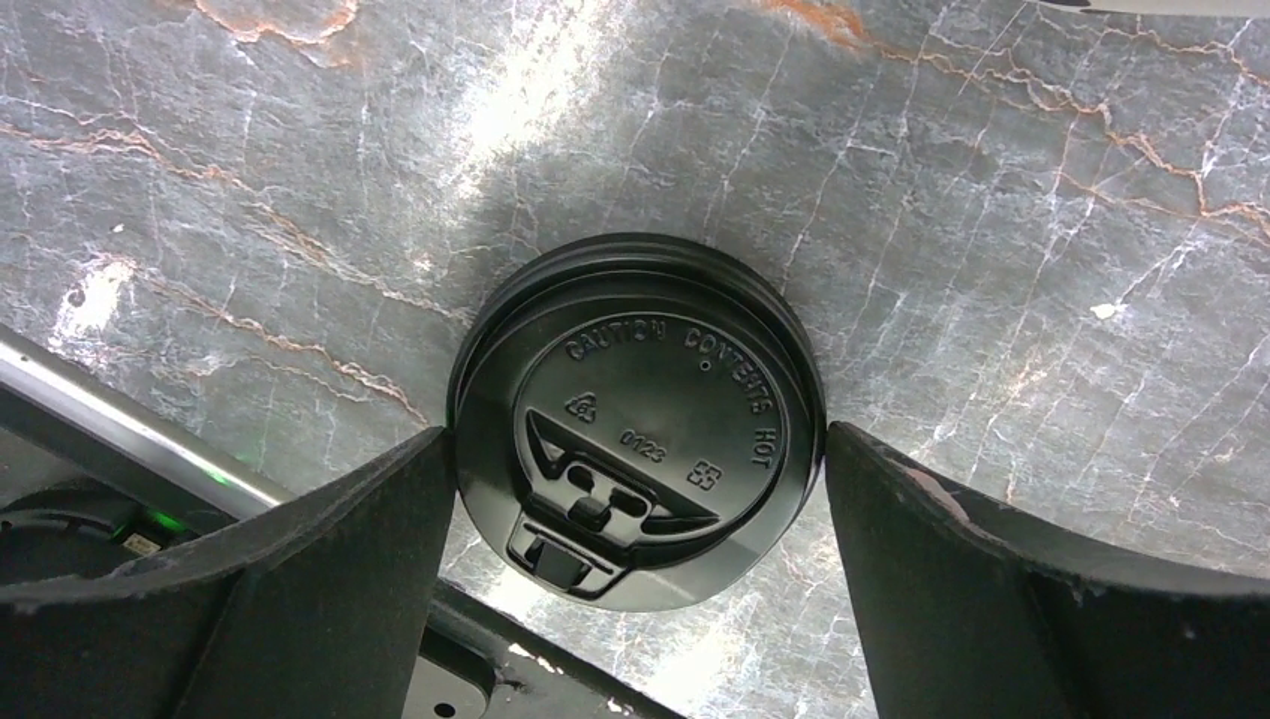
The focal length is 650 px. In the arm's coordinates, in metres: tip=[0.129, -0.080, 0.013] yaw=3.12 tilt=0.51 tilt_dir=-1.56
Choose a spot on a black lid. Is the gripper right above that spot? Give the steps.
Black lid: pixel (637, 396)
Spot straight below the gripper: (636, 442)
Error right in the picture ≈ 0.001 m
Error up in the picture ≈ 0.017 m
Picture right, in the arm's axes = (cos(yaw), sin(yaw)) = (cos(3.12), sin(3.12)) = (-1.000, 0.022)
Picture up, in the arm's axes = (-sin(yaw), cos(yaw)) = (-0.022, -1.000)
Move = error right × picture right + error up × picture up = 0.001 × (-1.000, 0.022) + 0.017 × (-0.022, -1.000) = (-0.001, -0.017) m
Target = tip + move = (0.129, -0.080) + (-0.001, -0.017) = (0.128, -0.097) m
Length of the move = √((-0.001)² + (-0.017)²) = 0.017 m
Lined up (within 0.02 m)? 0.017 < 0.02, so yes
